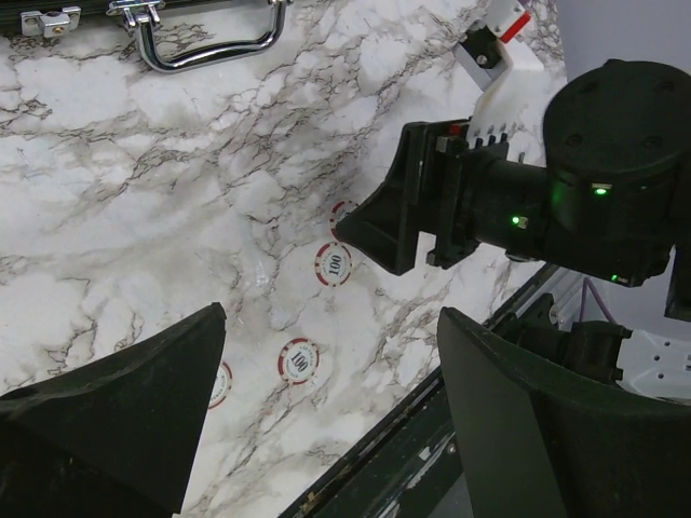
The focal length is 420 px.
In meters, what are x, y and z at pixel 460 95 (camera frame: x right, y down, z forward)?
(0.130, -0.196, 0.490)

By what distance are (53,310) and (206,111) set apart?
16.8 cm

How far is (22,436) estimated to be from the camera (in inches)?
2.23

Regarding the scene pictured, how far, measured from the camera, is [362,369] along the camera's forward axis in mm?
416

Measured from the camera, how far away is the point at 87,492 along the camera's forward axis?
7.2cm

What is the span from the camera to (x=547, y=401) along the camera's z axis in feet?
0.229

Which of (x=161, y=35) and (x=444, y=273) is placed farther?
(x=444, y=273)

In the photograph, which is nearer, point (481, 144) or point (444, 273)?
point (481, 144)

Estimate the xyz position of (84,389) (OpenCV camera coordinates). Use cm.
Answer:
(-4.9, 2.3, 7.8)

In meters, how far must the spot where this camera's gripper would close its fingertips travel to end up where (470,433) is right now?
0.060

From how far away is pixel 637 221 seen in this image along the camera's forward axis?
0.191 m

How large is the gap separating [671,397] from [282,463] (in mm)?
380

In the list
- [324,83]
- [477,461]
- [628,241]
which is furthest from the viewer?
[324,83]

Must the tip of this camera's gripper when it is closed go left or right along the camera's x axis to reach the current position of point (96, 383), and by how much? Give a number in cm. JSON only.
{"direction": "left", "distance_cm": 4.3}

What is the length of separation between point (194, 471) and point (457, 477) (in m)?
0.342

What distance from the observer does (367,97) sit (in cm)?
40.3

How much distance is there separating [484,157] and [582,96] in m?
0.093

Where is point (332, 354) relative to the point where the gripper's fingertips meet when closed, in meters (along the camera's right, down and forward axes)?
(-0.009, 0.065, 0.242)

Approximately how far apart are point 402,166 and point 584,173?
12.1 centimetres

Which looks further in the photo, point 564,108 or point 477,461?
point 564,108

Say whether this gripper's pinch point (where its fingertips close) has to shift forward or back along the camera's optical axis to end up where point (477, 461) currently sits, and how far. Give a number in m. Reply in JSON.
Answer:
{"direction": "back", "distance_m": 0.045}

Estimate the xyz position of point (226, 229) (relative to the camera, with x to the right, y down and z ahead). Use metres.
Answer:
(-0.093, -0.027, 0.322)

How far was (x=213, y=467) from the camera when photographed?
0.325m

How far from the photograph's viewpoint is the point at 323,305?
0.383 meters

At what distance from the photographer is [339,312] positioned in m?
0.394

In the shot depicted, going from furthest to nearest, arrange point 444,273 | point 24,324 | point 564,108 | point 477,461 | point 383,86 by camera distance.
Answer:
point 444,273
point 383,86
point 24,324
point 564,108
point 477,461

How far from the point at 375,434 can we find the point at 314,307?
15.8 cm
